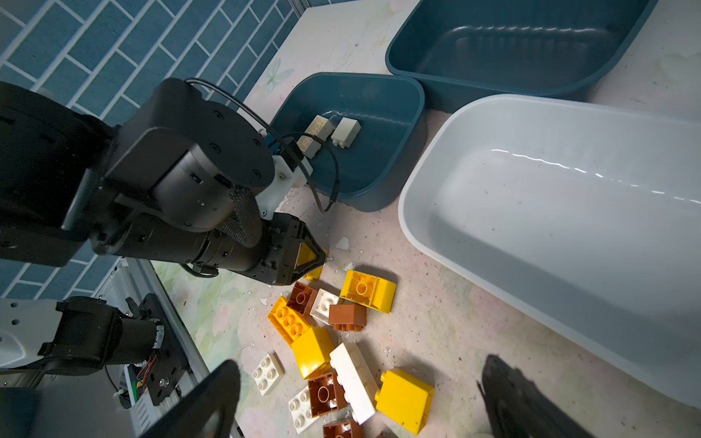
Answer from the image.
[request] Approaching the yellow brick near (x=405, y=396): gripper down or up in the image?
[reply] down
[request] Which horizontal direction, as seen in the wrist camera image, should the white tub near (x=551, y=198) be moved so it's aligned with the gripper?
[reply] left
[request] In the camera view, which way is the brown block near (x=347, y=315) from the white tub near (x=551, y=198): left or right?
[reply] left
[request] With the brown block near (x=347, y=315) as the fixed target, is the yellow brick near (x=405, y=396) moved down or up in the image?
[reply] up
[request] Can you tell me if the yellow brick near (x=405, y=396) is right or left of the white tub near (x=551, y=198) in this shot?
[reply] left
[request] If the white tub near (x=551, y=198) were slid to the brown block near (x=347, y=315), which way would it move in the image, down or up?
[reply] down
